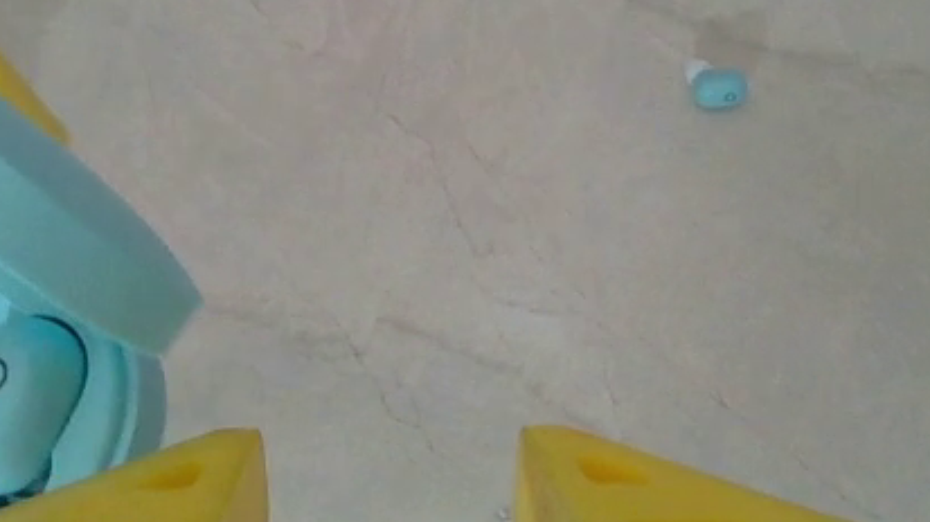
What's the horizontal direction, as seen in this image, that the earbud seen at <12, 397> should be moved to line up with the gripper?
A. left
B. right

B

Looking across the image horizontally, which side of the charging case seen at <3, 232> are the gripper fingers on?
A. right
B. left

A

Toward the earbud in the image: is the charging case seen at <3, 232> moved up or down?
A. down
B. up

A

